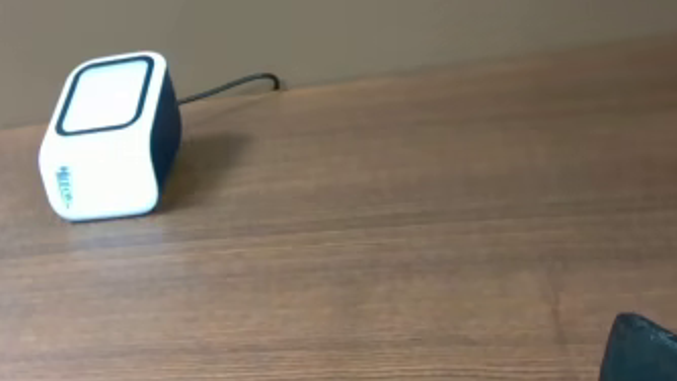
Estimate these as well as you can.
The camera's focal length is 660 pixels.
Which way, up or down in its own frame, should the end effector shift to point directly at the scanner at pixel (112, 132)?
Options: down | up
down
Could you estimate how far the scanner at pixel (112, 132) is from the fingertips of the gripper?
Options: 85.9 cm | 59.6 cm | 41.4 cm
41.4 cm
